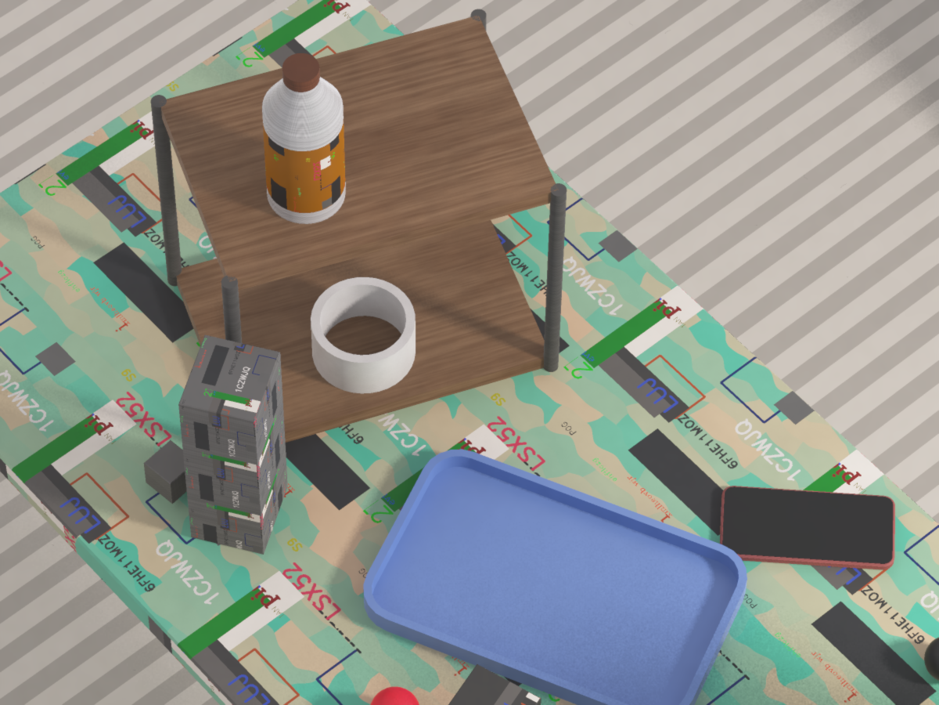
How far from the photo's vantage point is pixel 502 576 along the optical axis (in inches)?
131.53

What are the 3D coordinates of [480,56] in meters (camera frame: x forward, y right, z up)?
(3.336, 0.009, 0.254)

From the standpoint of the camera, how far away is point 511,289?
3.50 metres

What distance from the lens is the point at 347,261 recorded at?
3515 mm

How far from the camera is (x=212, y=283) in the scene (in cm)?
350.0

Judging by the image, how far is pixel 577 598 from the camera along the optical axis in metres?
3.33

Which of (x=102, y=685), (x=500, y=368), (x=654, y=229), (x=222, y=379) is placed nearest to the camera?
(x=222, y=379)

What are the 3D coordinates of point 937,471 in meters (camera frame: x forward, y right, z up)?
(4.279, 0.516, -0.131)

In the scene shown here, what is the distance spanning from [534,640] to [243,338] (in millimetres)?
398

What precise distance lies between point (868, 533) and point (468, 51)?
0.54 meters

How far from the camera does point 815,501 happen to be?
3.38m

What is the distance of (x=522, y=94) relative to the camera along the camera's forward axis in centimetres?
457.5

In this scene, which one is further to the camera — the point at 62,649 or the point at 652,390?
the point at 62,649

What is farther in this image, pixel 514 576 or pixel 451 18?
pixel 451 18

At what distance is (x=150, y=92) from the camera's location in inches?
180.00

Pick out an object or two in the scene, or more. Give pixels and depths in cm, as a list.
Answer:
- bottle [304, 143]: 314.3 cm
- tray [553, 586]: 333.6 cm

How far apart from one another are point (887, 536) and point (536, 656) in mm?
328

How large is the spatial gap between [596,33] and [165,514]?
1.42 metres
